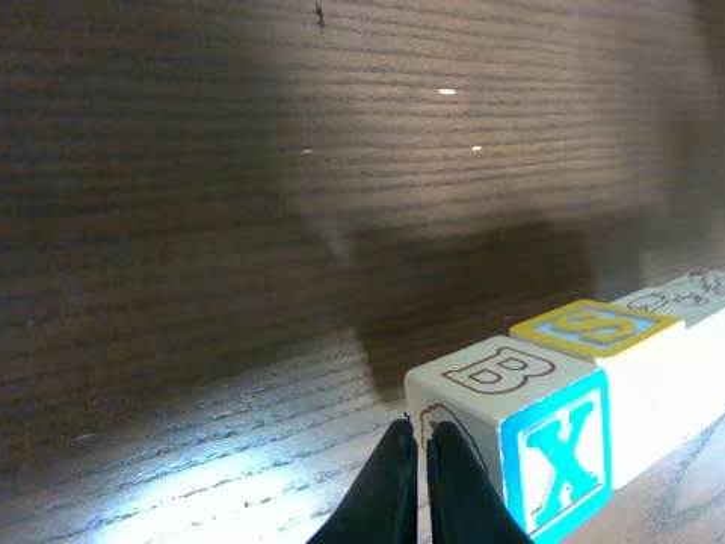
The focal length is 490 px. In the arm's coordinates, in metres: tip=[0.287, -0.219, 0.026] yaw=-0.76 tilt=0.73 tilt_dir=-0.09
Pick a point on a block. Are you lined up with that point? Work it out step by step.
Block: pixel (523, 399)
Where the gripper would land if lowered straight down: (342, 402)
Gap right in the picture: about 0.009 m
Gap up in the picture: about 0.012 m
Picture right, in the arm's axes = (cos(yaw), sin(yaw)) = (cos(-0.76), sin(-0.76)) = (0.725, -0.689)
Picture up, in the arm's axes = (-sin(yaw), cos(yaw)) = (0.689, 0.725)
Move = gap right * picture right + gap up * picture up = 0.009 * (0.725, -0.689) + 0.012 * (0.689, 0.725) = (0.015, 0.002) m
New position = tip + move = (0.287, -0.219) + (0.015, 0.002) = (0.302, -0.217) m
Distance to move = sqrt(0.015^2 + 0.002^2) = 0.015 m
Lined up (within 0.02 m)? 0.015 < 0.02, so yes
